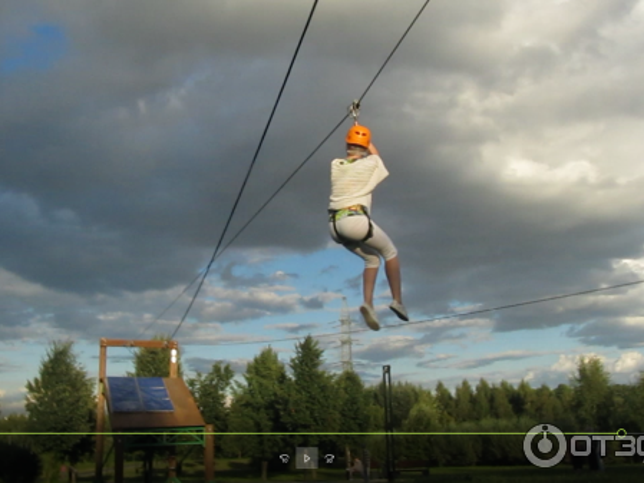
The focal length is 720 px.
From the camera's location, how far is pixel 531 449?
4941 cm

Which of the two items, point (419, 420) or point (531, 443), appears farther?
point (419, 420)

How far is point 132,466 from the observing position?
57.6m

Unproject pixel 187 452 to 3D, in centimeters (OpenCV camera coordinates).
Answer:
(-690, 1078, 3658)

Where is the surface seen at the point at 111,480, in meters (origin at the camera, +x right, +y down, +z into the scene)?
(-13.02, 14.79, 44.05)

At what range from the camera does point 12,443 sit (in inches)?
1319

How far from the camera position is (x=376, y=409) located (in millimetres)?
58138

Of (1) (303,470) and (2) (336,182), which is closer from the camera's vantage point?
(2) (336,182)

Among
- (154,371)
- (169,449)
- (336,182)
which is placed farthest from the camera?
(154,371)

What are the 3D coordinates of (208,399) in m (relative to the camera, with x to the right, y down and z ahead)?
(-7.14, 9.93, 45.05)

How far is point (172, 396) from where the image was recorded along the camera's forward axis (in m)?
27.0

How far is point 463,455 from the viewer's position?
57.8 metres

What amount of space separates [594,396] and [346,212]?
55.3 m

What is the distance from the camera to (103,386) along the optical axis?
27.7m

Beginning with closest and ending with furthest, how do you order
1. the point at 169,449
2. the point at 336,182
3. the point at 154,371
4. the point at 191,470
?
the point at 336,182 < the point at 169,449 < the point at 154,371 < the point at 191,470

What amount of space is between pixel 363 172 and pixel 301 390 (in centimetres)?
3628

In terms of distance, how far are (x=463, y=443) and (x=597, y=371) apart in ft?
40.1

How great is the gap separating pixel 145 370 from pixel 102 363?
1352 centimetres

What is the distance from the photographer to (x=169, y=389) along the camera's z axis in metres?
27.5

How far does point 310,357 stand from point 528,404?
43.6m

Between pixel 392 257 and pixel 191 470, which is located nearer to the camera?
pixel 392 257

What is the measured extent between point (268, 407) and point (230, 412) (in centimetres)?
285

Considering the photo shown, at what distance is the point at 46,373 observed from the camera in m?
39.7
